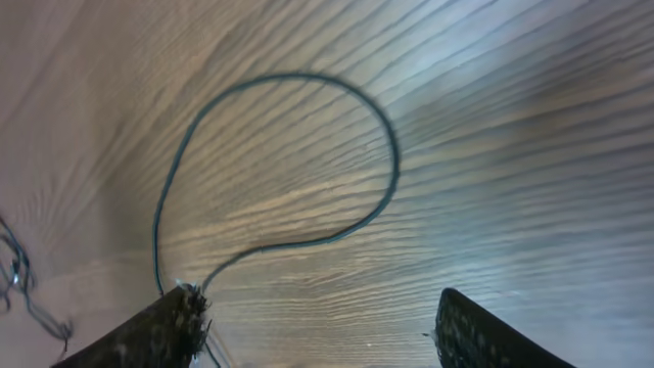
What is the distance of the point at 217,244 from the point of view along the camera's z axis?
31.3 cm

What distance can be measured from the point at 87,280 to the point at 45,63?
12.10 inches

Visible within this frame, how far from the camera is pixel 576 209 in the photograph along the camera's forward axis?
170 mm

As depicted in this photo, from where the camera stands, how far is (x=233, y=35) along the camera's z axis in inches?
8.83

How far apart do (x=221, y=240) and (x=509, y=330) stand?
0.28 meters

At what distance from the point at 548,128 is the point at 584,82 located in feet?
0.08

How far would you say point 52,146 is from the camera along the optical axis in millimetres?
388

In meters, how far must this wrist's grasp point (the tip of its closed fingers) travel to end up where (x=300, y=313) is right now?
0.22

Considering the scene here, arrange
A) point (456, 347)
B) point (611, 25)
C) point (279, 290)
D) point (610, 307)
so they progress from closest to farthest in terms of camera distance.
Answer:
point (456, 347) → point (611, 25) → point (610, 307) → point (279, 290)

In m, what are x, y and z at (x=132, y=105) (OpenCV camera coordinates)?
(-0.173, -0.069, 0.297)

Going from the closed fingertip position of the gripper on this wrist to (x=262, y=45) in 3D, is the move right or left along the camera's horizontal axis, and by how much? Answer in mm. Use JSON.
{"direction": "left", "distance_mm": 41}

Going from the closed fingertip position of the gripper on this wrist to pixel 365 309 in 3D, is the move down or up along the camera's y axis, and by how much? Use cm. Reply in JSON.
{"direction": "down", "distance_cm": 6.4}

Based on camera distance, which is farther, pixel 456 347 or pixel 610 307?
pixel 610 307

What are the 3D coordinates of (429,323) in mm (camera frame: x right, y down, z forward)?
(76, 101, 236)

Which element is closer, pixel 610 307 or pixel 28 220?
pixel 610 307

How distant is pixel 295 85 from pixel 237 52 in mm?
50

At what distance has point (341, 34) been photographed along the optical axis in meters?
0.19

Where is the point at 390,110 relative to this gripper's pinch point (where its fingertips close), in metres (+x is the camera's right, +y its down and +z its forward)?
(0.039, -0.077, 0.100)

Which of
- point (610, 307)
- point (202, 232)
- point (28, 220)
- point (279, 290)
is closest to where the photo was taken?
point (610, 307)

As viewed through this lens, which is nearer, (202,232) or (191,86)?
(191,86)

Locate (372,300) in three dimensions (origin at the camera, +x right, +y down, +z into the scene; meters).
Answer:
(0.037, 0.090, 0.252)

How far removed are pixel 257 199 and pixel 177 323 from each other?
0.20 meters

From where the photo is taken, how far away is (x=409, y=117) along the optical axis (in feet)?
0.63

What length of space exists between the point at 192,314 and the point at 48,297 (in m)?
0.70

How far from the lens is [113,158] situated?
0.34 m

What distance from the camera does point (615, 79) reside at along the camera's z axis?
0.478ft

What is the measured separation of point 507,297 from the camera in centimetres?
20.4
